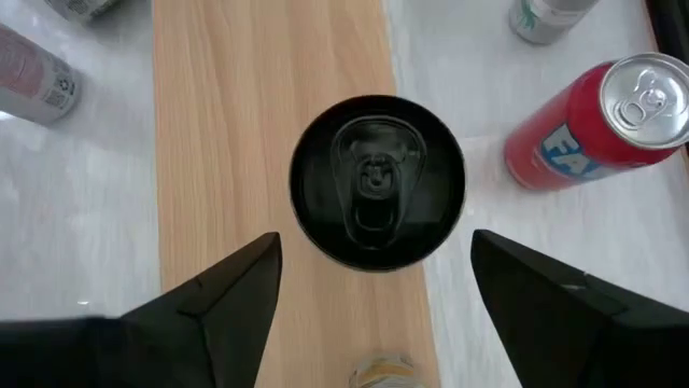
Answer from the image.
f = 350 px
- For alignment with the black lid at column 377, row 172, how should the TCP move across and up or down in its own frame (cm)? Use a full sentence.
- The sideways and vertical offset from the gripper's axis to the black lid at column 377, row 172 is 0.1 cm to the left and 2.3 cm up.
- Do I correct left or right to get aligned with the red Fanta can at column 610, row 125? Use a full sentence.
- Relative to my fingers, the red Fanta can at column 610, row 125 is on my right.
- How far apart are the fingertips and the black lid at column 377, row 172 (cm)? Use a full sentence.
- Right now, the black lid at column 377, row 172 is 2.5 cm from the gripper tips.
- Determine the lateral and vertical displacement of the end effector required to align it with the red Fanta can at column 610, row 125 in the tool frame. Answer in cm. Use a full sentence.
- To line the gripper up with the red Fanta can at column 610, row 125 in its own frame, it should move 13.3 cm to the right and 2.4 cm up.
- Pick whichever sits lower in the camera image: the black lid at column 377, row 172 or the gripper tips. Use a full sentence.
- In the camera image, the gripper tips appear lower than the black lid at column 377, row 172.
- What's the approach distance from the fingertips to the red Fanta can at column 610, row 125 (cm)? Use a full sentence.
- The gripper's remaining advance to be level with the red Fanta can at column 610, row 125 is 9.3 cm.
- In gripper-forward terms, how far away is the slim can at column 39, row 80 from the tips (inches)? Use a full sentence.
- The gripper's remaining advance to be level with the slim can at column 39, row 80 is 8.2 in.
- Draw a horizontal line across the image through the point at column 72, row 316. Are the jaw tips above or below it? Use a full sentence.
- In the image, the jaw tips are above the point at column 72, row 316.
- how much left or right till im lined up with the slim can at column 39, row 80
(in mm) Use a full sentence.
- Lining my fingers up with the slim can at column 39, row 80 takes a sideways move of 268 mm to the left.
